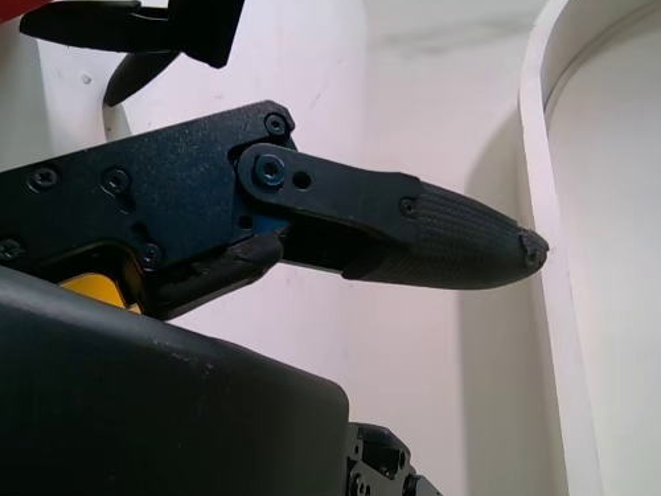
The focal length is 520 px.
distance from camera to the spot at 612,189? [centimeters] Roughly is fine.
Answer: It's 81 centimeters away.
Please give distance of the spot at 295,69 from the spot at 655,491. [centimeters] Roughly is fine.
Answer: roughly 64 centimeters
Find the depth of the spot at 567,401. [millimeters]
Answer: 535 millimeters or so.
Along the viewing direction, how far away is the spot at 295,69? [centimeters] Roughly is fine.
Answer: Looks like 56 centimeters.
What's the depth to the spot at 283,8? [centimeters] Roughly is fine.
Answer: Approximately 53 centimeters.
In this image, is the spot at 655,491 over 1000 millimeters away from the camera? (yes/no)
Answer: No.
